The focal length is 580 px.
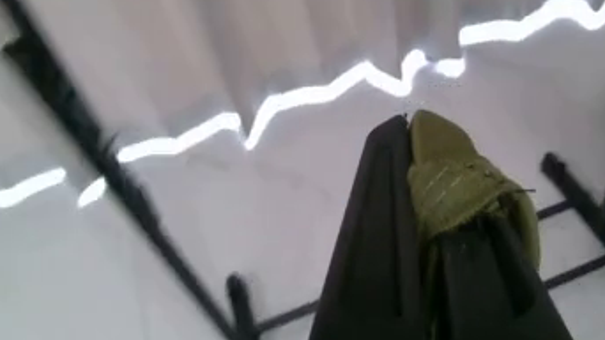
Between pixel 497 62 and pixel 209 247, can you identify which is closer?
pixel 209 247

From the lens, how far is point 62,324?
1240 mm

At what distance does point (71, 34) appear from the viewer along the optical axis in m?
1.234

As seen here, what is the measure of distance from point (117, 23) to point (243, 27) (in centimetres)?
26.6

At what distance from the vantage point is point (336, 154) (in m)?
1.380

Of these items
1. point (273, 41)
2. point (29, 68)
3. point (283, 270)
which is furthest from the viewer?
point (273, 41)

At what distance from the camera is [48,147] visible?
1.365 metres

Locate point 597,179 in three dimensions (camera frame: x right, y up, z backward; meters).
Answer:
(0.634, -0.022, -1.184)

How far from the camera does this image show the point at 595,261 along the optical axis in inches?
41.69

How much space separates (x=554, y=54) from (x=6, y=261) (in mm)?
1419

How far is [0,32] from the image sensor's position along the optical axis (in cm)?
115.6

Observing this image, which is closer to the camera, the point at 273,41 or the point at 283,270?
the point at 283,270

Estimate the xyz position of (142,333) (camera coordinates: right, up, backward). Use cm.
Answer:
(-31.0, -32.2, -118.6)

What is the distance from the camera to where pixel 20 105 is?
1.272 meters

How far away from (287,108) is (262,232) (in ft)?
1.194

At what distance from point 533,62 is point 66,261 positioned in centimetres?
122.0

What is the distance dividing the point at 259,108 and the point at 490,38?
25.48 inches

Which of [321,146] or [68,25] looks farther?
[321,146]

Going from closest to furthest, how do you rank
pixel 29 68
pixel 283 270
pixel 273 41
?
pixel 29 68, pixel 283 270, pixel 273 41

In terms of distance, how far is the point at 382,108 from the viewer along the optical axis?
143.2cm

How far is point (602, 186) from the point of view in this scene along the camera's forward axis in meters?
1.170

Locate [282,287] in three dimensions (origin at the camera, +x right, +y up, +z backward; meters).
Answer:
(-0.036, -0.237, -1.187)

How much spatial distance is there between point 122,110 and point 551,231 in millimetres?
992
